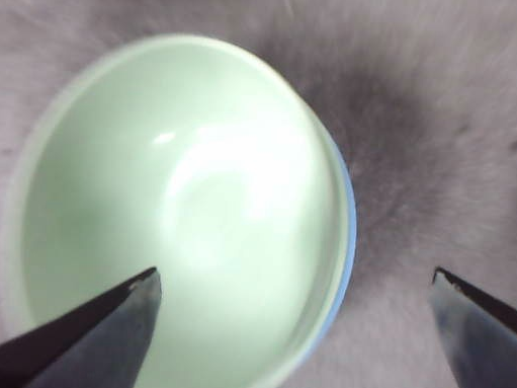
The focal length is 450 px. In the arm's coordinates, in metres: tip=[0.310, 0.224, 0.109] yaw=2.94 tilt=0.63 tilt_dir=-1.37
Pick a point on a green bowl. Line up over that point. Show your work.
Green bowl: at (180, 159)
Where the gripper would land: (324, 281)
Offset right in the picture ≈ -0.083 m
Offset up in the picture ≈ 0.061 m
Picture right, in the arm's axes = (cos(yaw), sin(yaw)) = (cos(2.94), sin(2.94)) = (-0.980, 0.200)
Picture up, in the arm's axes = (-sin(yaw), cos(yaw)) = (-0.200, -0.980)
Move = offset right × picture right + offset up × picture up = -0.083 × (-0.980, 0.200) + 0.061 × (-0.200, -0.980) = (0.069, -0.076) m
Target = tip + move = (0.310, 0.224) + (0.069, -0.076) = (0.379, 0.148) m
Length of the move = √(0.069² + (-0.076)²) = 0.103 m
Lined up to begin with (within 0.02 m)? 0.103 ≥ 0.02, so no
